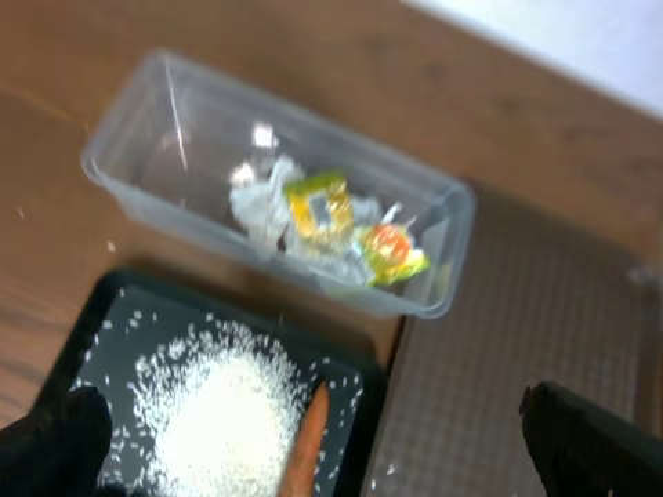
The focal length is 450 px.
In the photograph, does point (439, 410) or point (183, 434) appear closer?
point (183, 434)

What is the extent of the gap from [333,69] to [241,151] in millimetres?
168

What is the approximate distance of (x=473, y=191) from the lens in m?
0.537

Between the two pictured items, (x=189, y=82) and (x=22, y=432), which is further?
(x=189, y=82)

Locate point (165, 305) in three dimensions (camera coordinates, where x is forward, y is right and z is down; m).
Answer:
(0.411, -0.155, 0.053)

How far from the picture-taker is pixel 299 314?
0.444m

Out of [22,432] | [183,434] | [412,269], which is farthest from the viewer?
[412,269]

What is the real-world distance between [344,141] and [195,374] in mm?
251

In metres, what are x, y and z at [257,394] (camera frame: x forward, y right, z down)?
(0.409, -0.068, 0.134)

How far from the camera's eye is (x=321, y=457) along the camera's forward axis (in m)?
0.409

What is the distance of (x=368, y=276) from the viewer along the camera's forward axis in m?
0.440

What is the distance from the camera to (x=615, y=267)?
1.819 feet

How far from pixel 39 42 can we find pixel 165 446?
1.412 feet

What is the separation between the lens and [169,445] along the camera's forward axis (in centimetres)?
37.9

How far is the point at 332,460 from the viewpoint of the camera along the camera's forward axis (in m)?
0.410

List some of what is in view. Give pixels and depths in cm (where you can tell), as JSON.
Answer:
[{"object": "black tray", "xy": [116, 325], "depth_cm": 39.6}, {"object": "clear tub", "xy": [144, 152]}, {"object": "wrapper", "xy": [321, 209], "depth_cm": 40.1}]

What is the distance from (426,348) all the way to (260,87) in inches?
13.43

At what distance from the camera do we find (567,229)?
21.55 inches
